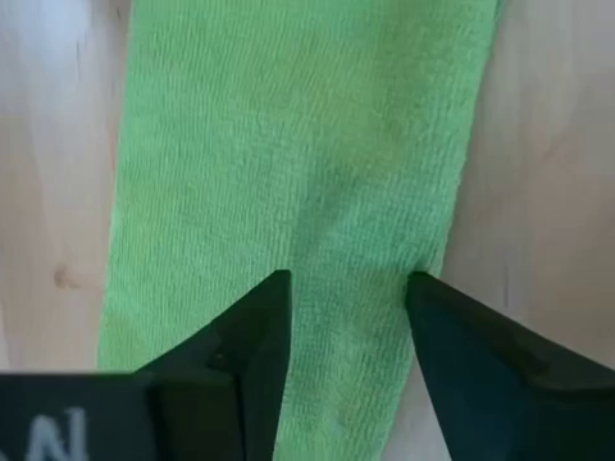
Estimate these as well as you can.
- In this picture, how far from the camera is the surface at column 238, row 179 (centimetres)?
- 13.3 cm
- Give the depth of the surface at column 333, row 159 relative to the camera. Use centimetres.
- 11.8 cm
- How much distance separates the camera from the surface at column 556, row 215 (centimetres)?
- 9.8 cm
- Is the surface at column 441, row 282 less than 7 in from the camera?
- Yes
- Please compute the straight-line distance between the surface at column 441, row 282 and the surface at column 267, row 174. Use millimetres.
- 60 mm
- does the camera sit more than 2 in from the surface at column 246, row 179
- Yes
